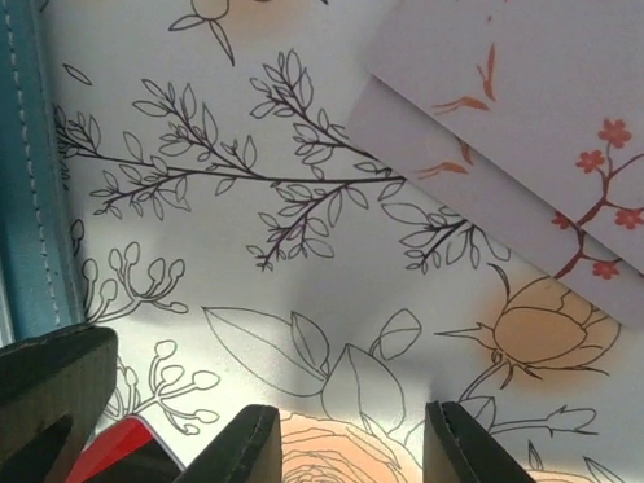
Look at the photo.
Operator: Pixel (x=255, y=34) is less than 10 centimeters from camera, true? Answer yes or no.
Robot: Yes
Operator: In this picture, how far from the camera is pixel (x=349, y=294) in cm? Number only.
Robot: 9.2
Operator: Using depth, how far is pixel (x=255, y=34) from pixel (x=58, y=202) in cm? Number only.
Robot: 4.8
